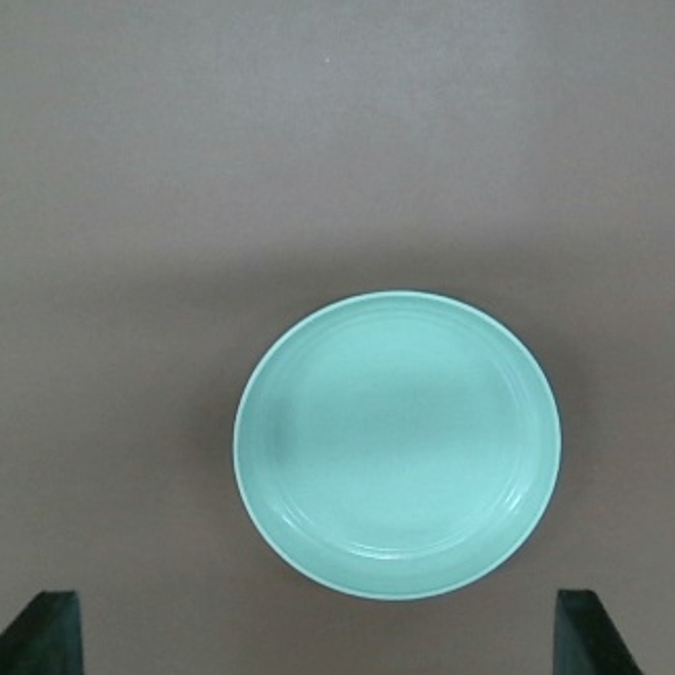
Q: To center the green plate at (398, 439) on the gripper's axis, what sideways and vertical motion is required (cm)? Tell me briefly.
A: It's 2.7 cm right and 5.2 cm down.
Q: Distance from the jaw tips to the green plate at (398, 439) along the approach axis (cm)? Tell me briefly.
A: 33.6 cm more.
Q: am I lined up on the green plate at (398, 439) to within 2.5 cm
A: no
